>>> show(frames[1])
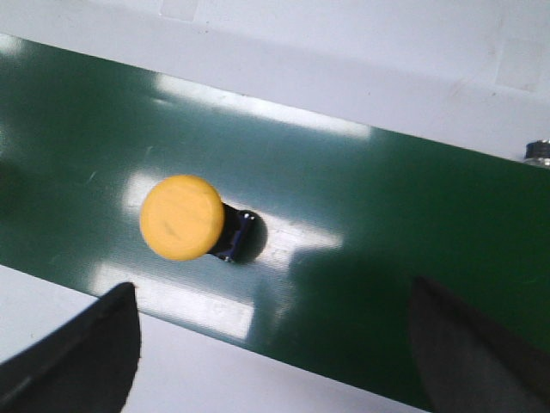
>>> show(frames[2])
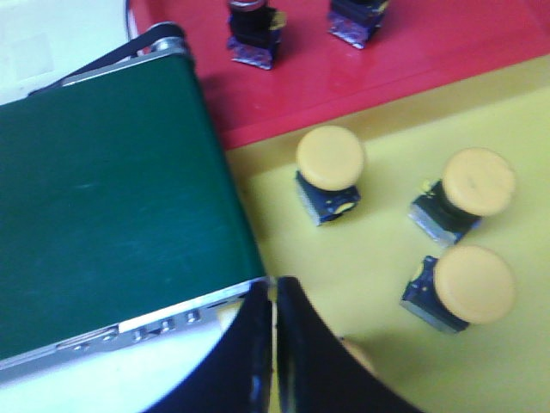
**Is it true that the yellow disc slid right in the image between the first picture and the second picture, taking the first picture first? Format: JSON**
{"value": "yes"}

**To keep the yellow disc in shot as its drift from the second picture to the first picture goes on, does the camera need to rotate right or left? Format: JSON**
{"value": "left"}

